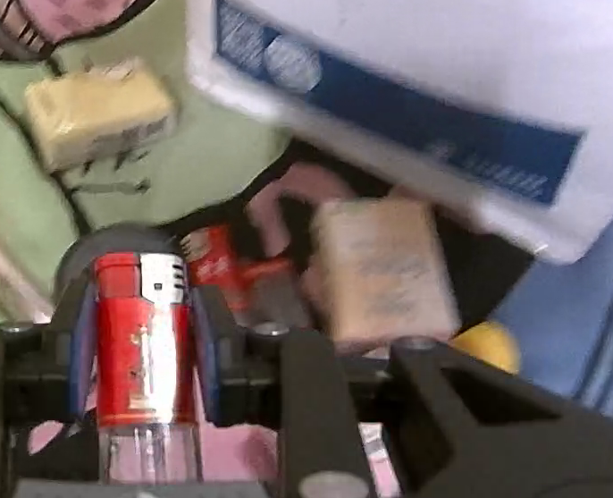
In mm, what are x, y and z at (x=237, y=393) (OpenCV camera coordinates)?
(-9, 21, 95)

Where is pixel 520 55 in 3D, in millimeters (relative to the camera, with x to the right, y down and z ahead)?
(90, -74, 255)

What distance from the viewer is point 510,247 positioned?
34.0 centimetres

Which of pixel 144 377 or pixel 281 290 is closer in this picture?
pixel 144 377

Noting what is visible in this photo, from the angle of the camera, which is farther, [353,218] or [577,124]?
[353,218]

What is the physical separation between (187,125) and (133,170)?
0.045m

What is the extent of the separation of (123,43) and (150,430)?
0.357 meters

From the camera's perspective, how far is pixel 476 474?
6.5 cm

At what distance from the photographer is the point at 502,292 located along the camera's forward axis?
324 mm

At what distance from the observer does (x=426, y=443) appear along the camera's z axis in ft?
0.260

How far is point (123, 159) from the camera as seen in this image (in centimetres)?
35.5

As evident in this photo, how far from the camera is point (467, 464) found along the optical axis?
6.7 cm

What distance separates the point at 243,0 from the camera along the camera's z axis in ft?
1.016

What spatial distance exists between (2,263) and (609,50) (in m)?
0.295

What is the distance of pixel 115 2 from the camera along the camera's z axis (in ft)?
1.441

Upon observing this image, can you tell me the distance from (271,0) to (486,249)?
0.165 metres
